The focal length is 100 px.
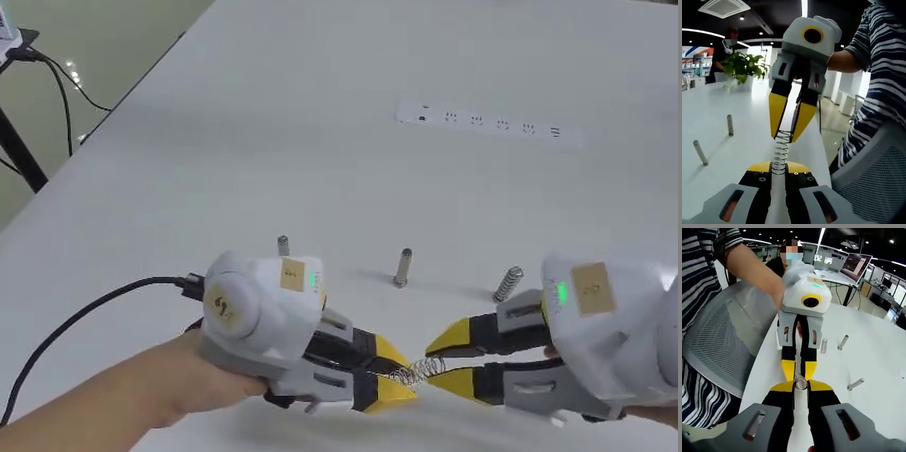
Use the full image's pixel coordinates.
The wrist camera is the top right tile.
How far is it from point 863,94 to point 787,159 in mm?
4649

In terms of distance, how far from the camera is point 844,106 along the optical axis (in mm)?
3442

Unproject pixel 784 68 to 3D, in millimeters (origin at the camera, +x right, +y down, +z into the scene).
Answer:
(-12, -60, 127)

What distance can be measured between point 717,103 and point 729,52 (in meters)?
1.066

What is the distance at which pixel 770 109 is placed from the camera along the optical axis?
10.7 cm

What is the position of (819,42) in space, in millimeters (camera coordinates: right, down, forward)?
(38, -96, 111)

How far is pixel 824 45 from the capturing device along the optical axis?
0.371ft

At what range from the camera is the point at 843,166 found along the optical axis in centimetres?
16.8

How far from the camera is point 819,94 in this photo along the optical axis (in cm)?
13.1

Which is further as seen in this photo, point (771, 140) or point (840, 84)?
point (840, 84)

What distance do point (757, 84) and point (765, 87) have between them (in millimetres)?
192

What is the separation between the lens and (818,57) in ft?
0.447

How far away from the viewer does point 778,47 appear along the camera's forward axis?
4445 mm

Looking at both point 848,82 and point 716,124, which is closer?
point 716,124

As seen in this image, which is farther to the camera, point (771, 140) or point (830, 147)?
point (830, 147)

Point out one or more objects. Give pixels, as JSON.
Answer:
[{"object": "spring", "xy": [782, 151]}]

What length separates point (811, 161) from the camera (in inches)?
8.00

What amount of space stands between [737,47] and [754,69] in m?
5.991
